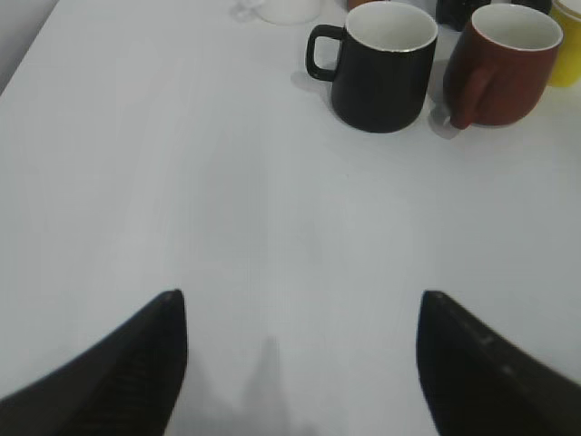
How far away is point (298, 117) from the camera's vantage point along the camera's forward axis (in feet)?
1.420

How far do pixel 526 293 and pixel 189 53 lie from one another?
407 millimetres

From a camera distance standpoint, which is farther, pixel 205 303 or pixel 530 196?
pixel 530 196

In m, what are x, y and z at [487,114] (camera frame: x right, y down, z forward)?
(0.179, -0.080, 0.410)

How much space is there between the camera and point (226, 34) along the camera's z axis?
527 millimetres

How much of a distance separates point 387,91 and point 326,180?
9.1 centimetres

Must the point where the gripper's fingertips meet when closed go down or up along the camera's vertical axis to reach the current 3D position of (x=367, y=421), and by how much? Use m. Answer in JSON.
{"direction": "down", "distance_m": 0.095}

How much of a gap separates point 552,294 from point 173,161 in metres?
0.313

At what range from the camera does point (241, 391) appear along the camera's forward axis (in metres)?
0.271

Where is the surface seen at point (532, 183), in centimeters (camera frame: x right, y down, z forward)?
(20.4, -1.7, 38.1)

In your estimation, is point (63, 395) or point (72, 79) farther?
point (72, 79)

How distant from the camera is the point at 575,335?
0.295 meters

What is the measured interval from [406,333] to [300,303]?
2.86 inches

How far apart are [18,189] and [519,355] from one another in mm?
394

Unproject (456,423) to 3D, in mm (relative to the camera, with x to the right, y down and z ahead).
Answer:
(35, 47, 95)

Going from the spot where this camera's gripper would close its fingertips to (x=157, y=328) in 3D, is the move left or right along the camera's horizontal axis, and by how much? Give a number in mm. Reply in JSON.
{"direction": "left", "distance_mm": 31}

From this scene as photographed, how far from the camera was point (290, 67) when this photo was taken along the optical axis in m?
0.486

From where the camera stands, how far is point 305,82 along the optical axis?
0.468 m

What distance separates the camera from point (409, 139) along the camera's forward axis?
41.4 cm

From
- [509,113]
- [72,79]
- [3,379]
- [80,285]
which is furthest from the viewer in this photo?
[72,79]

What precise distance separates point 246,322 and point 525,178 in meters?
0.265

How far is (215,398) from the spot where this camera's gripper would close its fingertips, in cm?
17.7

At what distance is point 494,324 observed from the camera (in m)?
0.300

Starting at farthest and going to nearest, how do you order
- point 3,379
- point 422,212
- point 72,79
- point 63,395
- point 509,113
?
point 72,79
point 509,113
point 422,212
point 3,379
point 63,395

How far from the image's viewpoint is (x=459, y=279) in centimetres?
32.1

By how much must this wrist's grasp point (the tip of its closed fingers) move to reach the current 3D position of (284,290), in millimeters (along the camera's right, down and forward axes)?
(-6, 30, 194)

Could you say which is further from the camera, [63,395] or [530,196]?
[530,196]
